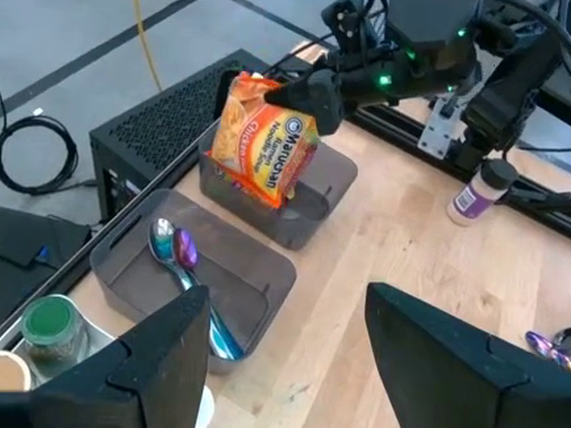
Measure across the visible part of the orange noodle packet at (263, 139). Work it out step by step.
True size ≈ 12.2 cm
Endpoints: (221, 119), (308, 161)
Size in pixels = √((308 - 221)² + (161 - 119)²) = 97 px
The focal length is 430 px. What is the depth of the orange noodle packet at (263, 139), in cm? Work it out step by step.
Distance = focal length × true size / size in pixels = 430 × 12.2 / 97 = 54.1 cm
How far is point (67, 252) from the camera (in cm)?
91.0
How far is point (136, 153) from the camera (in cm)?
100.3
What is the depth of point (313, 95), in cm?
39.2
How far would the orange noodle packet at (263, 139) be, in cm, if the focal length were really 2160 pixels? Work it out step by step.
Distance = focal length × true size / size in pixels = 2160 × 12.2 / 97 = 271.7 cm
